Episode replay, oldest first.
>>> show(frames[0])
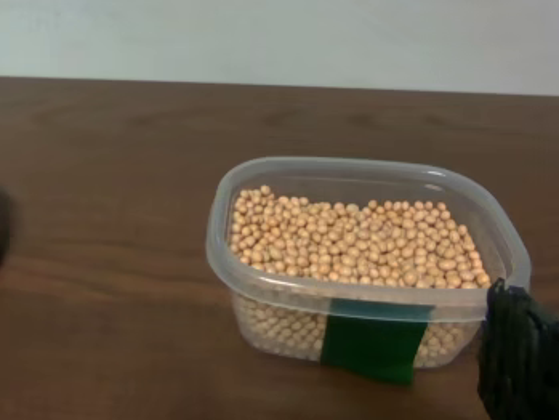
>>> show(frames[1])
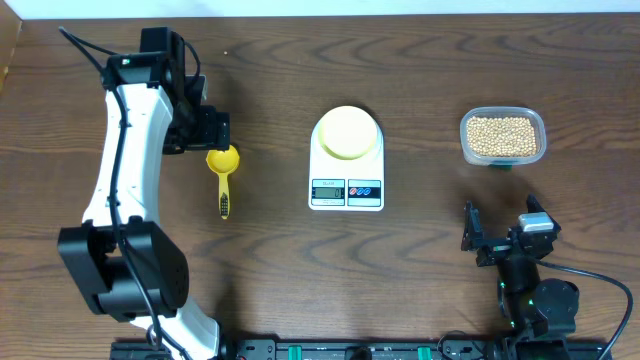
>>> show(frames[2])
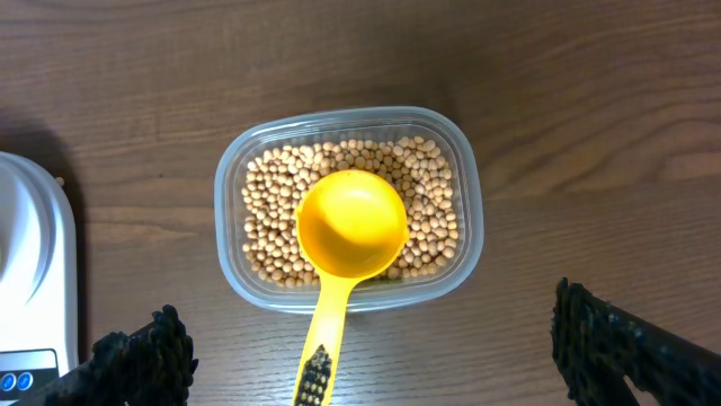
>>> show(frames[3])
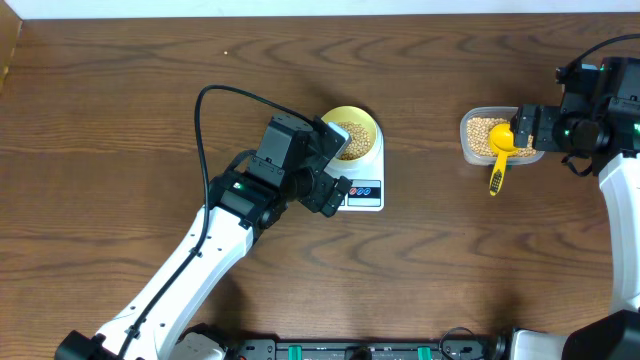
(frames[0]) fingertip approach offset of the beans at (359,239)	7 in
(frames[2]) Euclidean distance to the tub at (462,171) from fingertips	6 in
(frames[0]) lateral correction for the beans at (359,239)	3 in to the right
